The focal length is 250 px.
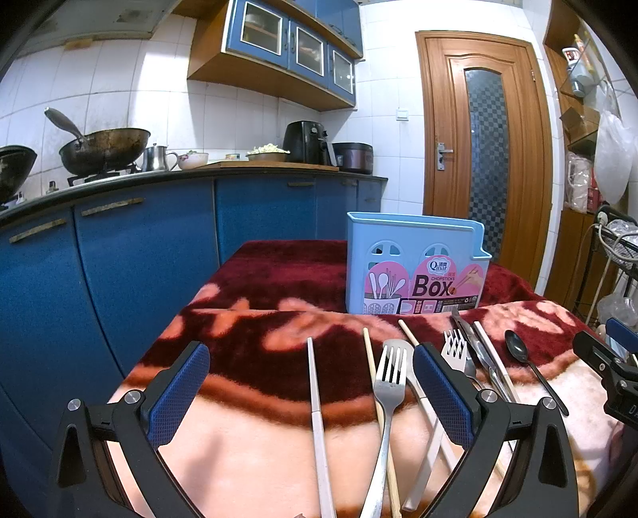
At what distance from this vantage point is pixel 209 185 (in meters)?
0.58

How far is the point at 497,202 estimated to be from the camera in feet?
3.73

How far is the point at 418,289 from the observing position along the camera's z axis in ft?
0.86

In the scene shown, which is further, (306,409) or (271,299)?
(271,299)

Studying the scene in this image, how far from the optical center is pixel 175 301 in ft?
1.86

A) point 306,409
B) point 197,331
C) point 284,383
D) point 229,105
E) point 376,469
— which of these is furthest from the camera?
point 229,105

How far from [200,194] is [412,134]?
1.37 meters

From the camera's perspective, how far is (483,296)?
32.9cm

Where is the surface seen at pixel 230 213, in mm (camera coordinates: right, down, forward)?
(-237, -169, 659)

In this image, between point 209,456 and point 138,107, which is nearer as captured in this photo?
point 209,456

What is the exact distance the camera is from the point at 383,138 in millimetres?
1428

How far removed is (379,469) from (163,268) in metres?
0.60

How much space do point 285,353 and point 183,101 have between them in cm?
119.8

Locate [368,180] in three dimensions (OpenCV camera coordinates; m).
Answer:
(0.316, -0.536, 1.333)

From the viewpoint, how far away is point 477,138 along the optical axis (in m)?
1.08

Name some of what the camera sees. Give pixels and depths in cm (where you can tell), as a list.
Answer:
- knife [479, 350]: 18.9 cm
- black spoon [522, 358]
- pale chopstick [319, 421]: 13.7 cm
- wooden chopstick [369, 353]: 20.0 cm
- light blue chopstick box [414, 263]: 25.3 cm
- steel fork [389, 398]: 15.0 cm

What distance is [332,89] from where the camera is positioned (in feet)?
3.86

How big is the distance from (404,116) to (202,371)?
1719 millimetres
